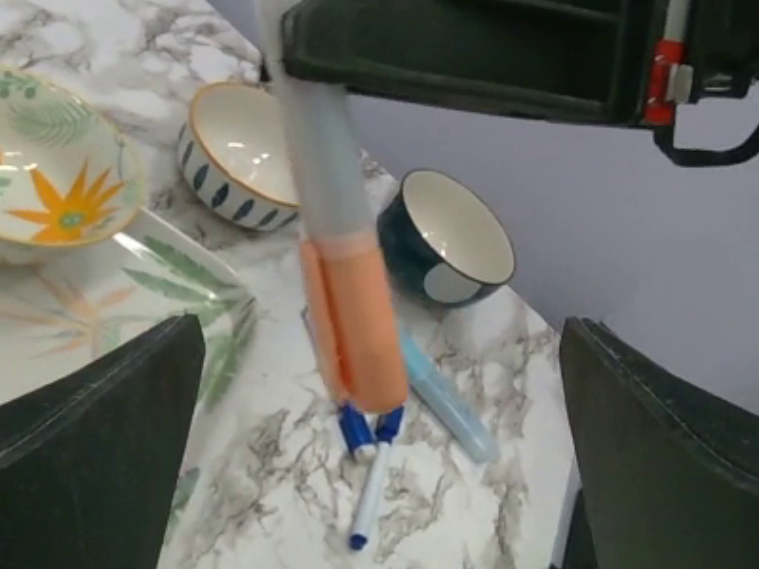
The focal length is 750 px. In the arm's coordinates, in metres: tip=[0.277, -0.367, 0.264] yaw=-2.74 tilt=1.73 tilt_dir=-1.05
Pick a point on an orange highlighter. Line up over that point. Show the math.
Orange highlighter: at (352, 292)
Spot straight below the gripper: below the image
Gap right in the image ≈ -0.001 m
Gap up in the image ≈ 0.021 m
Image right, in the arm's axes = (cos(yaw), sin(yaw)) = (cos(-2.74), sin(-2.74)) = (-0.920, -0.391)
Image up, in the arm's axes = (-sin(yaw), cos(yaw)) = (0.391, -0.920)
Move = gap right * image right + gap up * image up = -0.001 * (-0.920, -0.391) + 0.021 * (0.391, -0.920) = (0.009, -0.019) m
New position = tip + move = (0.277, -0.367) + (0.009, -0.019) = (0.286, -0.386) m
Length of the move = sqrt(0.009^2 + (-0.019)^2) = 0.021 m
Lined up before the move (within 0.02 m)? 0.021 >= 0.02, so no
